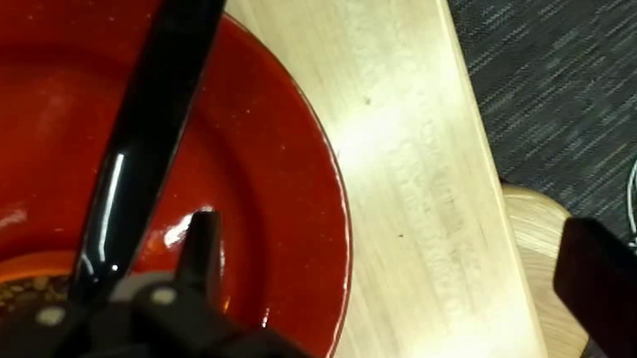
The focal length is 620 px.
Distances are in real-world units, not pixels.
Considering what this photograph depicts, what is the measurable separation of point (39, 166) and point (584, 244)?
0.193 metres

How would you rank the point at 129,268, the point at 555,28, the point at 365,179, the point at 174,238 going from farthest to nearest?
the point at 555,28 → the point at 365,179 → the point at 174,238 → the point at 129,268

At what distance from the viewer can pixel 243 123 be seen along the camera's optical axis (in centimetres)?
24.3

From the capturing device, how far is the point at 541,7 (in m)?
1.505

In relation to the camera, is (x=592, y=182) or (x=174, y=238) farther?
(x=592, y=182)

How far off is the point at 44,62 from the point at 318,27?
0.111 m

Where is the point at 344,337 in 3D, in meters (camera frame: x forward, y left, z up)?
(0.311, -0.013, -0.079)

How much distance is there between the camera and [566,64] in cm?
157.3

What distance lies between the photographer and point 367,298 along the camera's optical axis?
1.012 ft

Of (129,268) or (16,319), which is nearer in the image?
(16,319)

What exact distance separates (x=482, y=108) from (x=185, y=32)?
55.71 inches

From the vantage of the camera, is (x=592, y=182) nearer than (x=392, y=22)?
No

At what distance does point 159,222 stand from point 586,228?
0.555ft

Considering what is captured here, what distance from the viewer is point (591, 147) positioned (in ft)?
5.475

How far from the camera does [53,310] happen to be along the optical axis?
102 millimetres

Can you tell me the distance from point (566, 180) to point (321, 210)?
1552 mm

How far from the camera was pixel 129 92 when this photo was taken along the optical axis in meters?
0.185

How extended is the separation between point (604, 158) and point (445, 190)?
1556mm

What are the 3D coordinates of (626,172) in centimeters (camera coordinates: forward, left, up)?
(173.0, -83.4, 1.9)

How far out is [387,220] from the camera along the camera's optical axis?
30.0 cm

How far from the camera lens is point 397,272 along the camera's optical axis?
310 millimetres

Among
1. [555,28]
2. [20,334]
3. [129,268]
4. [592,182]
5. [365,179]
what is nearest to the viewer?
[20,334]

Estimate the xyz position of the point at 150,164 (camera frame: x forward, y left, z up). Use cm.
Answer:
(19.0, 5.3, 0.4)
